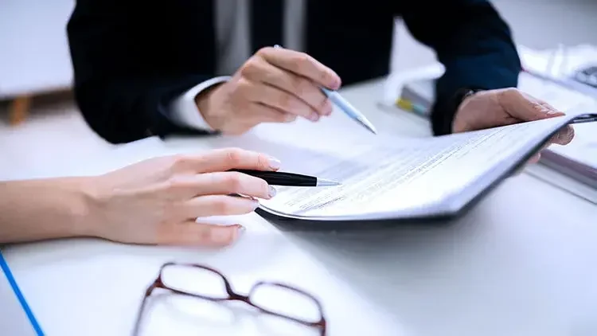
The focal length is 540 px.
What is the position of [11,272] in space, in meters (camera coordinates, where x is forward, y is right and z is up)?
(0.44, -0.23, -0.09)

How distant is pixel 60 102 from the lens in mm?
2242

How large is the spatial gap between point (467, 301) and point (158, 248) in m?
0.26

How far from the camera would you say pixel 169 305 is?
399 millimetres

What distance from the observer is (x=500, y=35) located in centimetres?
84

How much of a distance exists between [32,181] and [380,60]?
2.49 feet

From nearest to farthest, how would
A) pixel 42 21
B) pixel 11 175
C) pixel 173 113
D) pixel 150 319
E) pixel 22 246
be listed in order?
1. pixel 150 319
2. pixel 22 246
3. pixel 11 175
4. pixel 173 113
5. pixel 42 21

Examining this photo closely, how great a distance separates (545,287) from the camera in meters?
0.43

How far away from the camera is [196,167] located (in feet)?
1.59

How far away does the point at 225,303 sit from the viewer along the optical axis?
402 millimetres

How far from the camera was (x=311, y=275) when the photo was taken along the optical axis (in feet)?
1.44

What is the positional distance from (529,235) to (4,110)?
7.10 feet

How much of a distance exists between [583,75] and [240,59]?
1.85 ft

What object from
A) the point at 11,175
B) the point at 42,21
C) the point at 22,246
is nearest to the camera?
the point at 22,246

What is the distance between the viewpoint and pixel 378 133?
2.33 ft

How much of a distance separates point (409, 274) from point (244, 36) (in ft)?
2.18

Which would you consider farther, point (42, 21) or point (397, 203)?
point (42, 21)

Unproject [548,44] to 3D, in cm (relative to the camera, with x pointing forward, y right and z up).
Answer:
(137, 63, 31)

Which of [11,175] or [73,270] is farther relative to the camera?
[11,175]

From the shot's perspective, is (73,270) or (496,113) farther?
(496,113)

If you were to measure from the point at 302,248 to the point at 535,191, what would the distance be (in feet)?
0.91

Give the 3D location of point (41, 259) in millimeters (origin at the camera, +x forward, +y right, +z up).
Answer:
(456, -217, -77)

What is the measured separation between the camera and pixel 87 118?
2.76 feet
